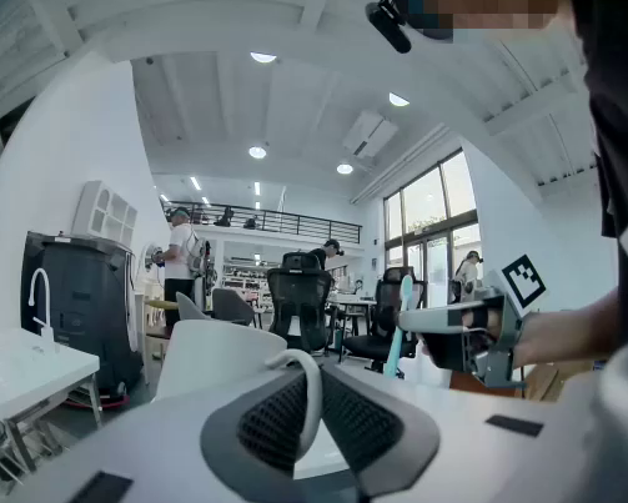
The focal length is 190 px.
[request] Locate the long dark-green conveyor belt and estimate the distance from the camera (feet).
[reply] not in the image
